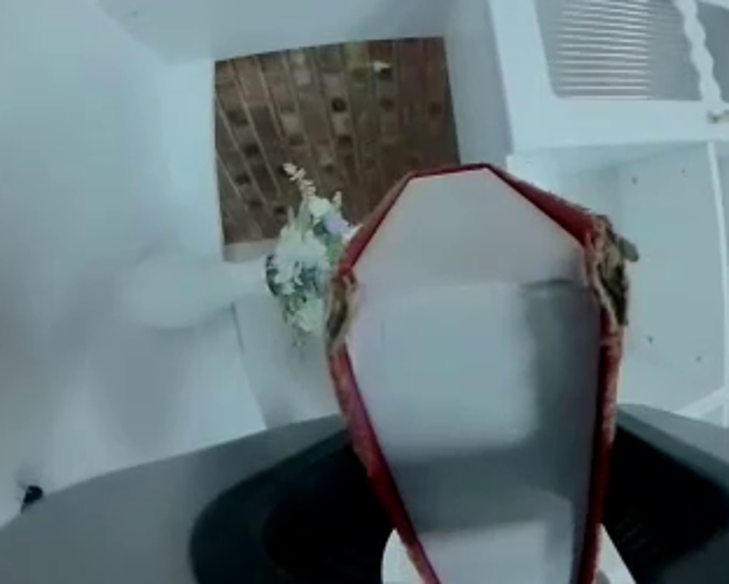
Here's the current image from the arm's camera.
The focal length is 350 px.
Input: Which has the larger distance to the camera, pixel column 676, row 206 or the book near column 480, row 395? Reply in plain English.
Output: It's pixel column 676, row 206.
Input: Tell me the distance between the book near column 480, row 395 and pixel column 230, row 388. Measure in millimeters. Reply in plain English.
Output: Around 721 millimetres, point to point.
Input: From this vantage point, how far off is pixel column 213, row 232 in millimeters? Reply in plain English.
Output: 710 millimetres.
